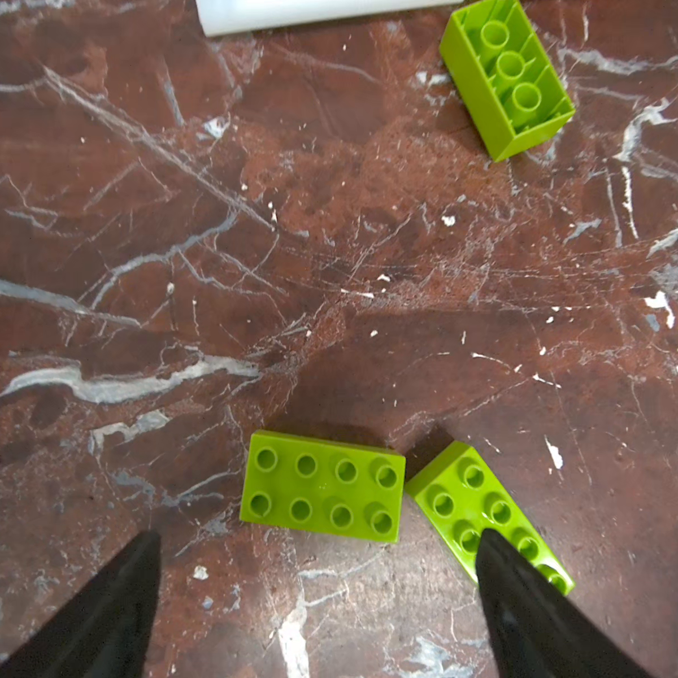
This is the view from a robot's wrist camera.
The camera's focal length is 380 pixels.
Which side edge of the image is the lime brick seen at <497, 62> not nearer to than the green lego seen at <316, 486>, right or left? Left.
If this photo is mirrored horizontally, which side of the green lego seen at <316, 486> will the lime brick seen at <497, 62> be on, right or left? Left.
